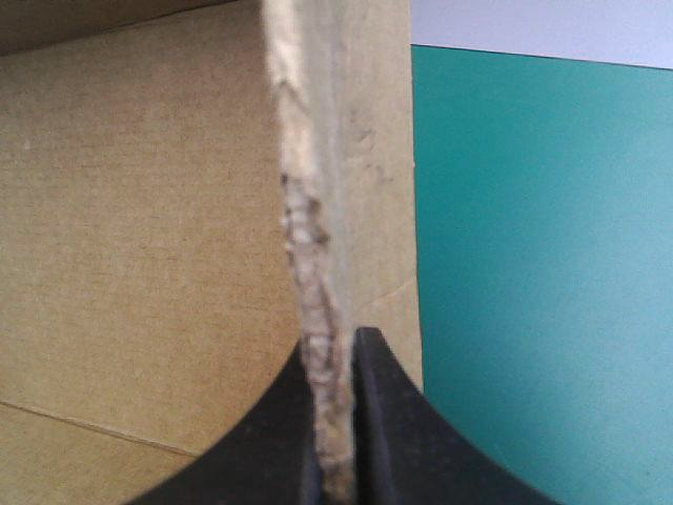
Q1. Which one is farther, camera-wise: the spot at column 434, row 446 or the spot at column 606, row 458? Answer in a sentence.
A1. It's the spot at column 606, row 458.

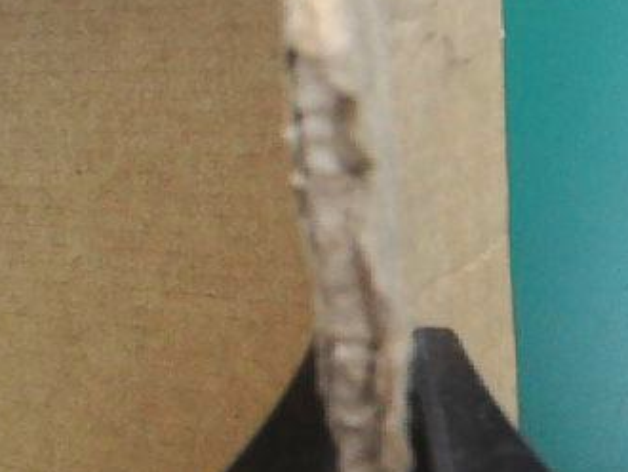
Q2. Which one is farther, camera-wise: the spot at column 529, row 4 or the spot at column 587, row 309? Answer in a sentence.
A2. It's the spot at column 529, row 4.

